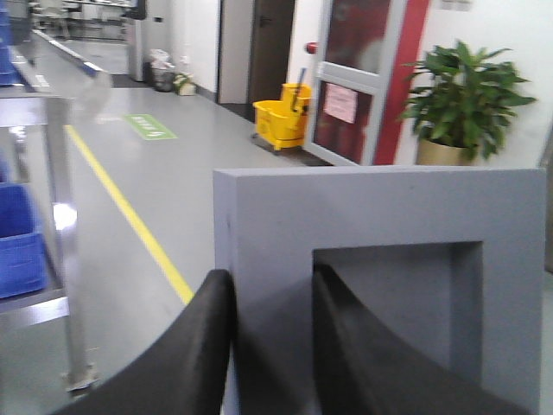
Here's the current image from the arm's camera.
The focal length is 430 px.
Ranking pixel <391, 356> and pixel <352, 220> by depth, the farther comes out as pixel <352, 220>.
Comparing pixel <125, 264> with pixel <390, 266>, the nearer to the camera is pixel <390, 266>.
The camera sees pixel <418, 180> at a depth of 12 cm.
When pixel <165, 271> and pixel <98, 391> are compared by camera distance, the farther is pixel <165, 271>.
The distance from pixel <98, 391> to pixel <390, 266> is 10 cm.
